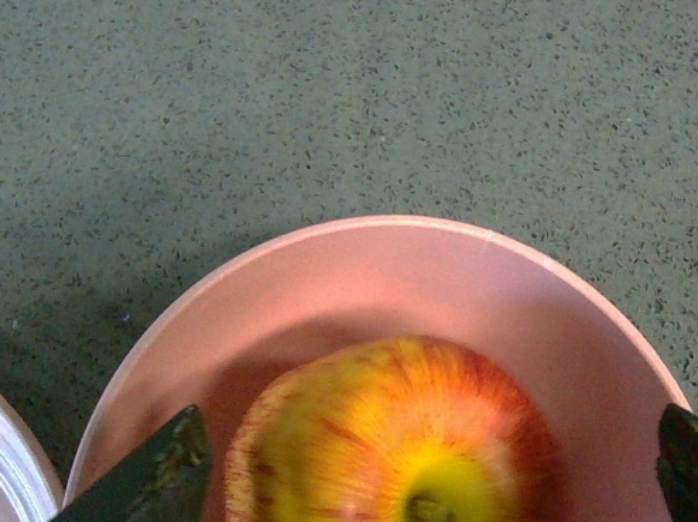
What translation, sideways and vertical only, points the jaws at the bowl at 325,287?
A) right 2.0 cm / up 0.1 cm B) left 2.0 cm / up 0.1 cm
B) left 2.0 cm / up 0.1 cm
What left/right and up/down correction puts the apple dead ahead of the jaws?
left 0.5 cm / down 1.1 cm
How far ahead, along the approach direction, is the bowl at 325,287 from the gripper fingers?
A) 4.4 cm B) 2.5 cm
A) 4.4 cm
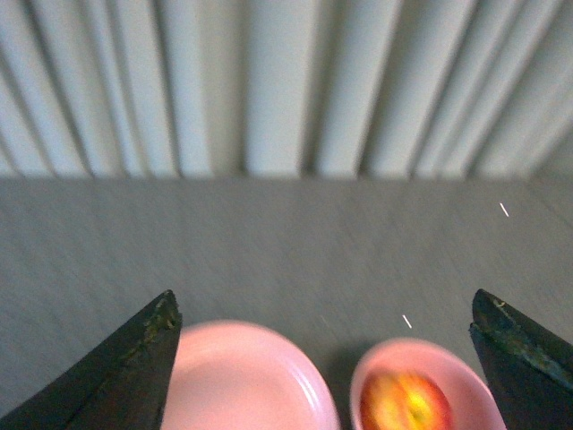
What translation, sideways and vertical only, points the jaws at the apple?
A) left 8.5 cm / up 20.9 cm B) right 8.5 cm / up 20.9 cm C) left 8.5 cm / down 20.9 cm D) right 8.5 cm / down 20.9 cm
D) right 8.5 cm / down 20.9 cm
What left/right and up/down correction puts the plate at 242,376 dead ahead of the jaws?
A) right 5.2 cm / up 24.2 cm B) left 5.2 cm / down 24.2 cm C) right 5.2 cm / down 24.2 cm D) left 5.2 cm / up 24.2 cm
B) left 5.2 cm / down 24.2 cm
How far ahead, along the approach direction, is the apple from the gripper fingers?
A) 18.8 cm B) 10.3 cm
B) 10.3 cm
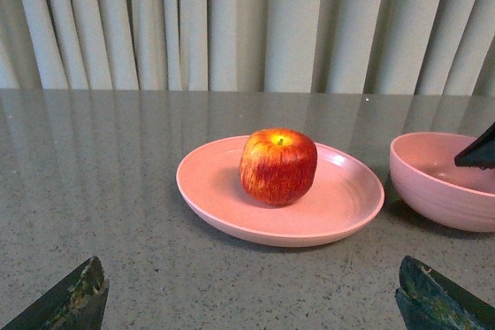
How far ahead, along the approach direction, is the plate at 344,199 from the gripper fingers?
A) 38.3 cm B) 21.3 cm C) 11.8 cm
B) 21.3 cm
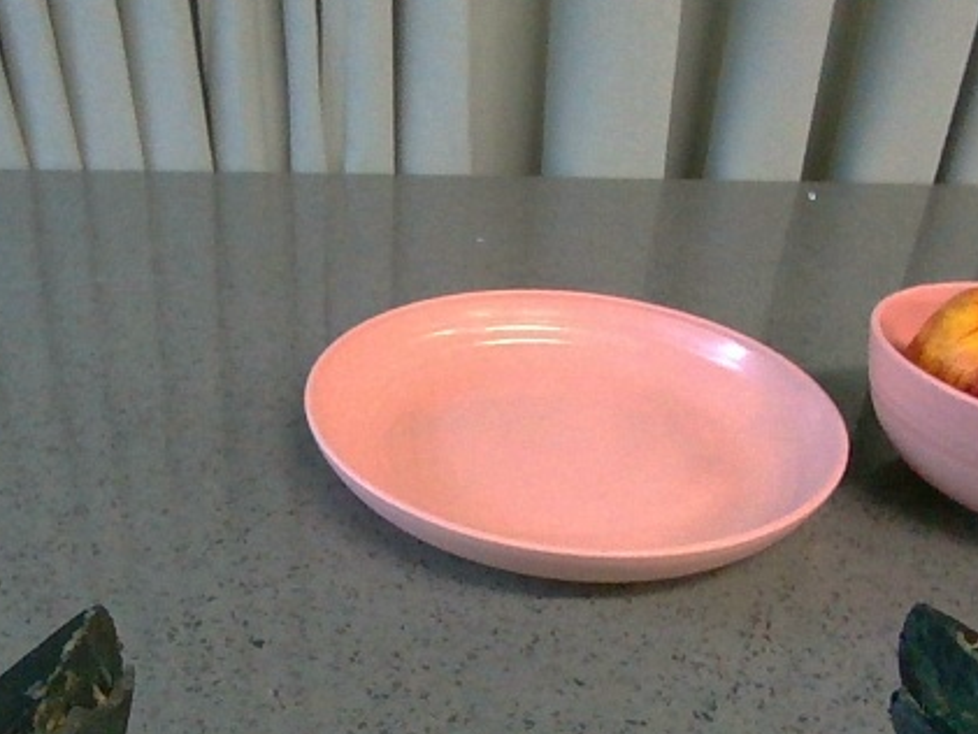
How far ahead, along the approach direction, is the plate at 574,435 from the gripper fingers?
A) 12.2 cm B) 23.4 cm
B) 23.4 cm
